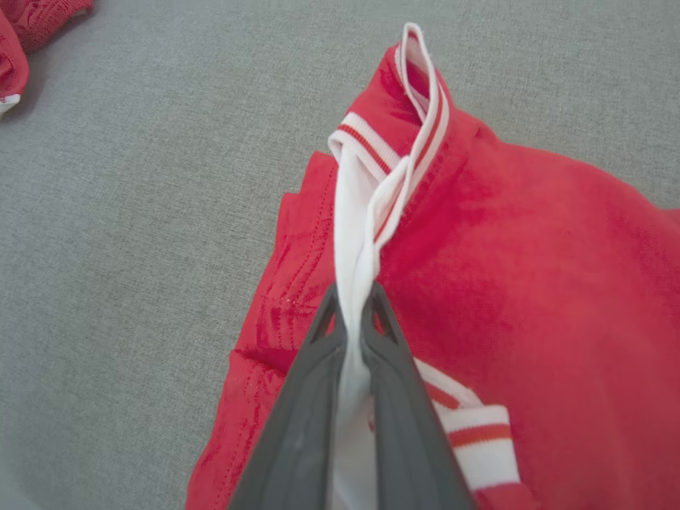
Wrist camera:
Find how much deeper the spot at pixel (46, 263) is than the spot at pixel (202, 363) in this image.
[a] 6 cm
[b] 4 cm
b
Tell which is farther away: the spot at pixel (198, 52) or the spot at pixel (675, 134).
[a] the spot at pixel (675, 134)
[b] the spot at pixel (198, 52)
b
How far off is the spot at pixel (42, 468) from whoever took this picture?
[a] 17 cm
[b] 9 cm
a
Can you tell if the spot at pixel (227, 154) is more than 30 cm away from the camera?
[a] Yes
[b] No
b
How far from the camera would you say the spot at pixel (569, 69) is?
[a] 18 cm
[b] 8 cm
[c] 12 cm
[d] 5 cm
a
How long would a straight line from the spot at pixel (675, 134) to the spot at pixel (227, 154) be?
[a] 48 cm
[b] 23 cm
b
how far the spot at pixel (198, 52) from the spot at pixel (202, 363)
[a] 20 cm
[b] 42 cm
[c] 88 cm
a
